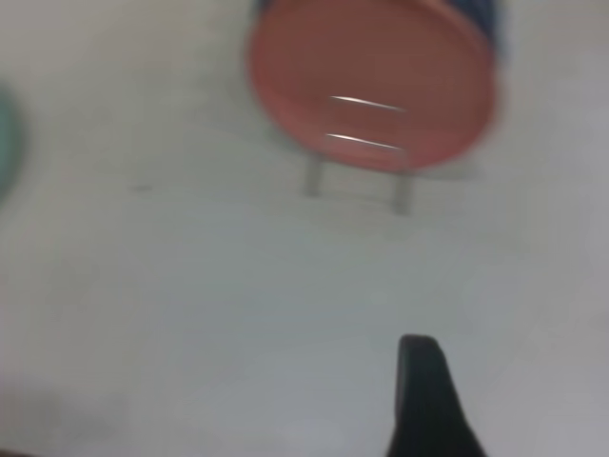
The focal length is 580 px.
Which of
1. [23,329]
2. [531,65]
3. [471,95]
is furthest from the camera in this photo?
[531,65]

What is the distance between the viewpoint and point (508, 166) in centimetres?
54.8

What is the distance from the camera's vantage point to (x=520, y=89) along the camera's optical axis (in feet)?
1.917

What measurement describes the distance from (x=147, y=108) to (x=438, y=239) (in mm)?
315

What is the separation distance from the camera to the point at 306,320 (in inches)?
19.43

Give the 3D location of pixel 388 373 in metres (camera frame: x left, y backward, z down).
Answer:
(-0.073, -0.473, 0.114)

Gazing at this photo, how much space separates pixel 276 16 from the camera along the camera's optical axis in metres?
0.425

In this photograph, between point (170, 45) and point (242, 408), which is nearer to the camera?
point (242, 408)

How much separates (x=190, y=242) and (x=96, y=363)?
0.422 ft

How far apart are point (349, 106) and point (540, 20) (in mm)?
275

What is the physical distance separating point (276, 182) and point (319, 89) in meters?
0.105

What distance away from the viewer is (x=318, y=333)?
1.603 ft

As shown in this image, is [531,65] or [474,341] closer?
[474,341]

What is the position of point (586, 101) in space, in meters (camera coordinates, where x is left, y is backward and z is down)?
(-0.283, -0.576, -0.130)

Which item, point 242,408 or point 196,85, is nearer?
point 242,408

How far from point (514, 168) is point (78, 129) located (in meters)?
0.424

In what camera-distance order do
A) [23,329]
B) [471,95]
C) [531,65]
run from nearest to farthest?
[471,95]
[23,329]
[531,65]

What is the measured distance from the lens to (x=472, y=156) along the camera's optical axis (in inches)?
21.79

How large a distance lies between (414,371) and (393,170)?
0.447 metres

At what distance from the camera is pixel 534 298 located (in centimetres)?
49.5

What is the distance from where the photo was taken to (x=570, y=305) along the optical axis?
491mm

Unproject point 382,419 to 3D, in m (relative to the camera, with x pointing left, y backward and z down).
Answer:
(-0.065, -0.459, 0.147)

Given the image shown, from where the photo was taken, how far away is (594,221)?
522 mm
